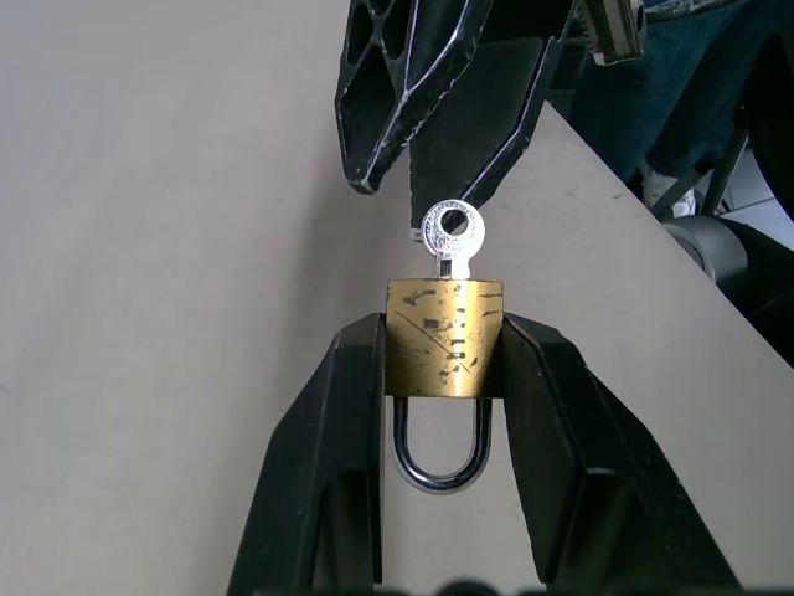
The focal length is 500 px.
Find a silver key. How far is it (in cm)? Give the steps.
Pixel: (450, 248)
Edges: (422, 239), (483, 239)
Size in the image = 483 − 422 = 61 px
Real size ≈ 1.3 cm
Depth = focal length × real size ÷ size in the image = 500 × 1.3 ÷ 61 = 10.7 cm
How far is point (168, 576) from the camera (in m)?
0.159
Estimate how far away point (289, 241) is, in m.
0.229
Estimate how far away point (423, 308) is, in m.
0.094
